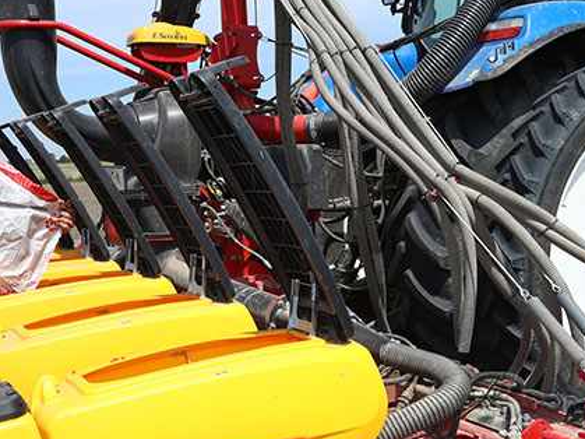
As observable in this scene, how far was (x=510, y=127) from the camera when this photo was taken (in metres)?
3.14

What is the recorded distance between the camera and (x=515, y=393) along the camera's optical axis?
2566mm

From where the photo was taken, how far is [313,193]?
2.62 m

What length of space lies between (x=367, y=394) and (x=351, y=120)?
2.27 feet

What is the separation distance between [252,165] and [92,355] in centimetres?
68

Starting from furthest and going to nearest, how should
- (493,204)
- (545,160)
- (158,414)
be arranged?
(545,160)
(493,204)
(158,414)

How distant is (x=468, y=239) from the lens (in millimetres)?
2281

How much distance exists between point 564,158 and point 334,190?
81cm

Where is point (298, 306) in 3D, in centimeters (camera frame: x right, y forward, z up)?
(2, 249, -24)

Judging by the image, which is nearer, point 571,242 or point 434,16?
point 571,242

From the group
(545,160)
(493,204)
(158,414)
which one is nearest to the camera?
(158,414)

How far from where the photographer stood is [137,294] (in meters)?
3.24

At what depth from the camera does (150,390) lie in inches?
73.8

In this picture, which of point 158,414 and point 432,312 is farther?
point 432,312

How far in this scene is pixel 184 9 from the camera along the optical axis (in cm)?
477

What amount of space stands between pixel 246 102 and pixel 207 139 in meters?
1.39

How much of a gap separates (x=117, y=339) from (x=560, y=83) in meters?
1.74

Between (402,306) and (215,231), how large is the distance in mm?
1111

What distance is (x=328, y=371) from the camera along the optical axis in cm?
205

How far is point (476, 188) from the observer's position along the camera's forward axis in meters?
2.32

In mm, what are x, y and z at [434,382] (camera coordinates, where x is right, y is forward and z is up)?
(397, 2446, -452)

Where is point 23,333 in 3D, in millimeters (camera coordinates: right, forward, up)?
(-758, 2569, -326)

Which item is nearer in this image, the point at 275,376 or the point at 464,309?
the point at 275,376
